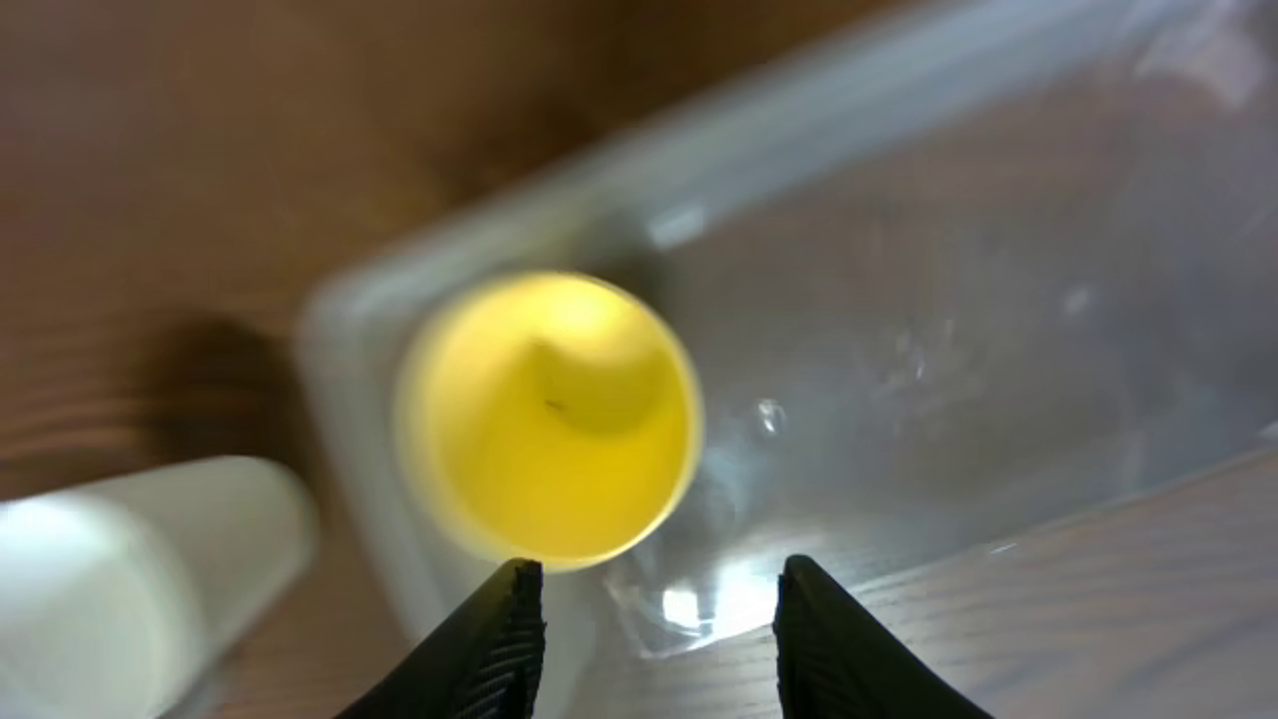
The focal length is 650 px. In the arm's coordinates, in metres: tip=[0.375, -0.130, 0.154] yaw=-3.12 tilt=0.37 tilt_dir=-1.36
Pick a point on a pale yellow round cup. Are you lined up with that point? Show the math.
Pale yellow round cup: at (548, 412)
Where the gripper would land: (672, 408)
Error right in the picture ≈ -0.046 m
Error up in the picture ≈ 0.001 m
Picture right, in the arm's axes = (cos(yaw), sin(yaw)) = (cos(-3.12), sin(-3.12)) = (-1.000, -0.022)
Picture up, in the arm's axes = (-sin(yaw), cos(yaw)) = (0.022, -1.000)
Move = error right × picture right + error up × picture up = -0.046 × (-1.000, -0.022) + 0.001 × (0.022, -1.000) = (0.046, 0.000) m
Target = tip + move = (0.375, -0.130) + (0.046, 0.000) = (0.421, -0.130) m
Distance to move = √(0.046² + 0.000²) = 0.046 m
Lined up (within 0.02 m)? 0.046 ≥ 0.02, so no
